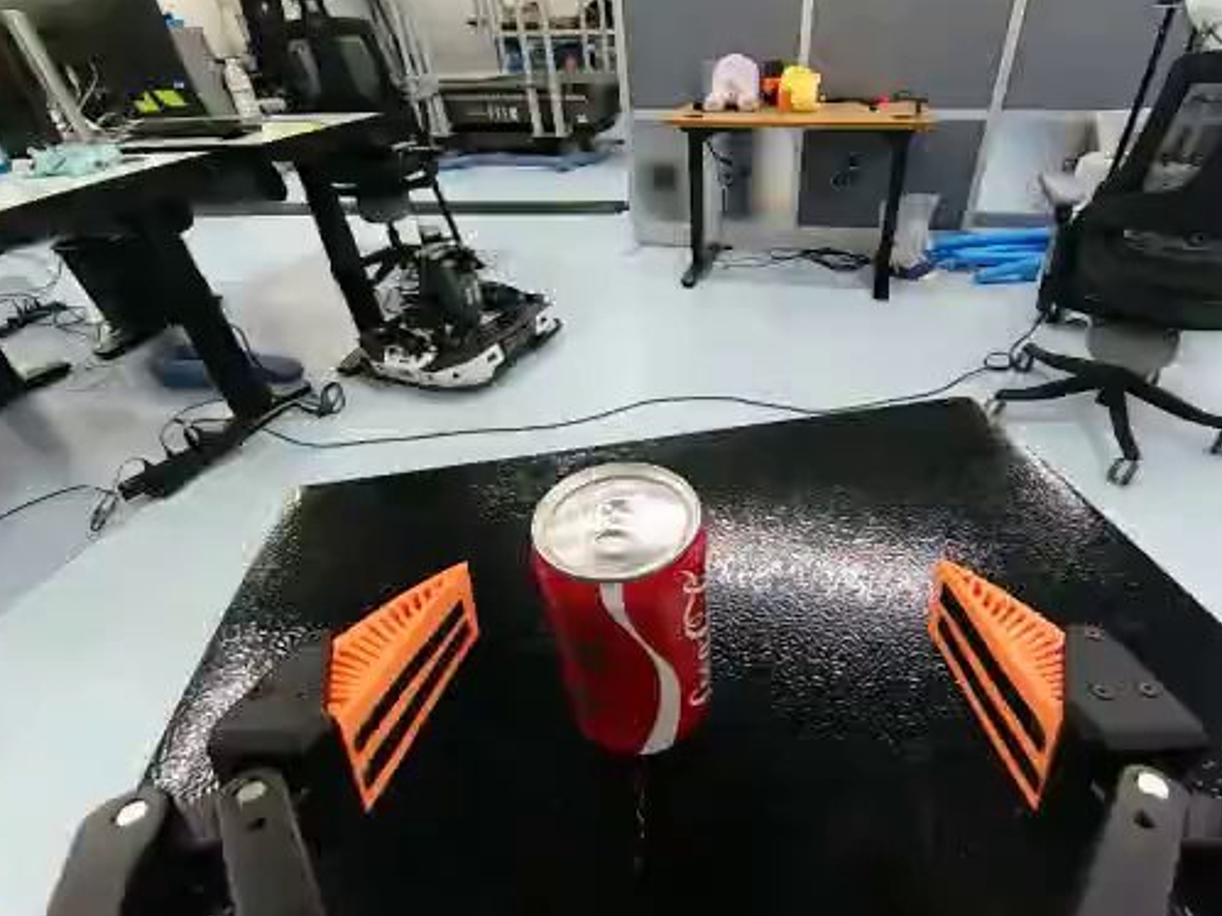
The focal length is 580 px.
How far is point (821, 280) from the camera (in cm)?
279.3
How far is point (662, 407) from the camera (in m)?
1.91
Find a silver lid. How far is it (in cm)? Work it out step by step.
Pixel: (618, 525)
Edges: (535, 521), (699, 521)
Size in the image = 699 - 535 = 164 px
Real size ~ 5.1 cm
Distance = focal length * real size / size in the image = 580 * 5.1 / 164 = 18.0 cm
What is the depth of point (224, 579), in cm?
135.3
